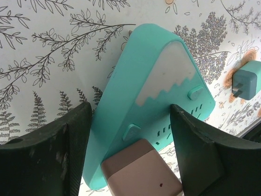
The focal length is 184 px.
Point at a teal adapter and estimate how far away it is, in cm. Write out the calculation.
Location: (249, 79)
Edge pixels: (245, 99), (253, 61)
Apparent size = sqrt((253 - 245)**2 + (99 - 61)**2) = 39 px
Physical size ~ 5.7 cm
Distance from the camera = focal length * physical size / apparent size = 184 * 5.7 / 39 = 26.9 cm
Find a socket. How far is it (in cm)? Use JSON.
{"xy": [143, 79], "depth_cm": 11.5}
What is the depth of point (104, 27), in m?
0.14
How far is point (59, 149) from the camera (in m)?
0.09
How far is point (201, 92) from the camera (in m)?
0.16
